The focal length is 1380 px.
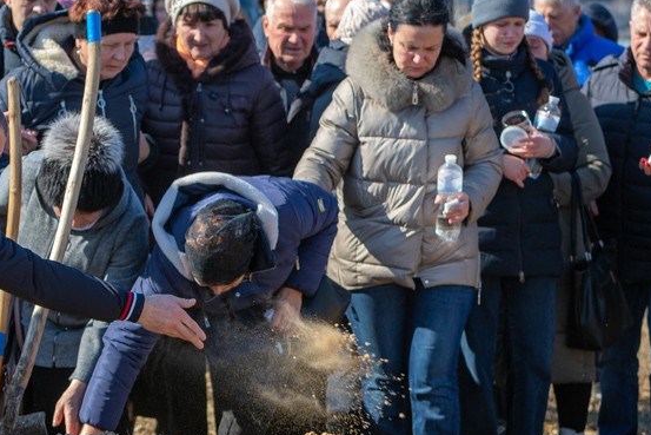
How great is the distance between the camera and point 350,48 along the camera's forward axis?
5.62m

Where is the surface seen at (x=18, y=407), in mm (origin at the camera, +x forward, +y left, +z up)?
(5181, 1167, -721)

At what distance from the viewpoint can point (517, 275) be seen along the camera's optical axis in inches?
228

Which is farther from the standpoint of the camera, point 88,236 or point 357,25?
point 357,25

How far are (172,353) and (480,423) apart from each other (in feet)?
4.56

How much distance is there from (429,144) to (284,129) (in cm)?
95

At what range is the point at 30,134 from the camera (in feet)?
18.6

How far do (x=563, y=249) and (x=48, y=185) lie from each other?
7.53ft

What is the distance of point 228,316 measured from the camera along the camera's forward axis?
16.8ft

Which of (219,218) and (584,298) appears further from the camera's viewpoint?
(584,298)

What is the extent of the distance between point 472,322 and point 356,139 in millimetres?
968

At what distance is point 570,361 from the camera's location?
6.26 metres

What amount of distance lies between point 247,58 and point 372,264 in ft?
3.92

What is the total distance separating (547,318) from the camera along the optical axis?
5.93 m

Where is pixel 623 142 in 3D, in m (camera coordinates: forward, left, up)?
(6.28, -1.34, 0.34)

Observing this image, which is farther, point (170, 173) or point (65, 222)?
point (170, 173)

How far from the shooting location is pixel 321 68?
630cm

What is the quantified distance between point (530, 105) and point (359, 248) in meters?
1.06

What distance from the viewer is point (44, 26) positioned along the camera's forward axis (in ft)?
19.1

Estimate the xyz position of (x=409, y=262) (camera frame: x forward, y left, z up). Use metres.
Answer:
(5.43, -0.33, -0.18)

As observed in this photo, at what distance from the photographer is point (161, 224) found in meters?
4.86
